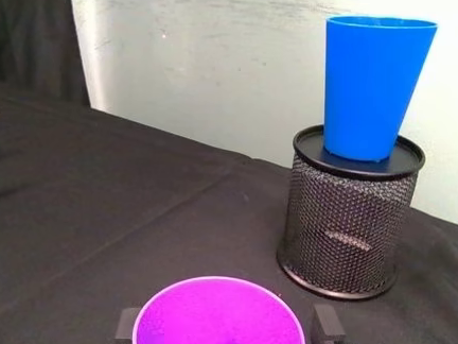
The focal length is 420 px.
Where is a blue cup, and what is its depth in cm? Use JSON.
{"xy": [375, 54], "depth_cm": 22.9}
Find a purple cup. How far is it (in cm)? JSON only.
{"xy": [217, 341], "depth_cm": 16.9}
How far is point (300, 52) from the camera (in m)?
0.73
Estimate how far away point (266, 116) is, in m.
0.82
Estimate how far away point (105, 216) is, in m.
0.38
